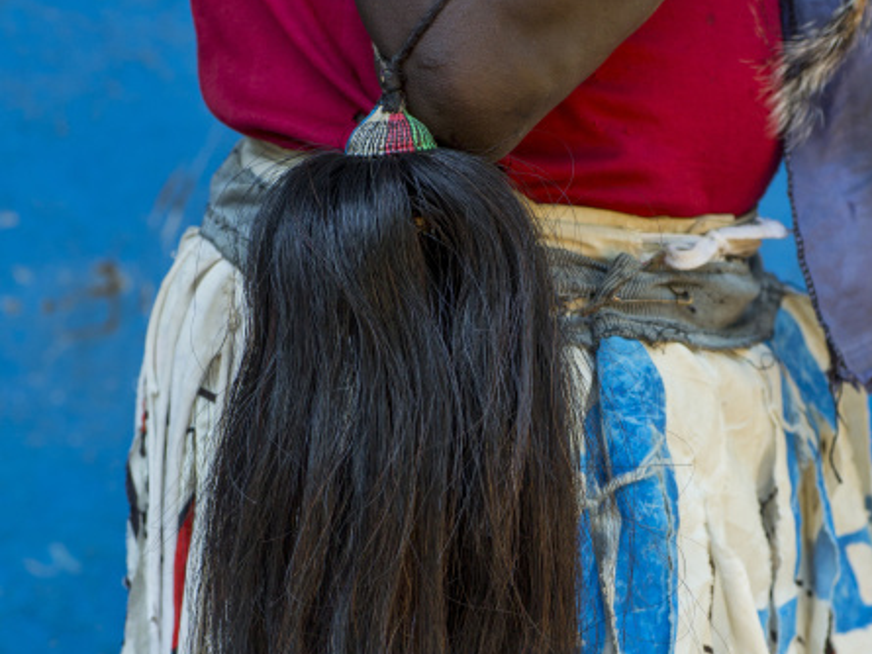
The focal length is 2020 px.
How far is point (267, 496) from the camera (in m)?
0.936
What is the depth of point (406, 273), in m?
0.927
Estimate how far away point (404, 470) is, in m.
0.919
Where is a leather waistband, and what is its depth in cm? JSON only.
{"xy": [586, 263], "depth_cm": 105.7}
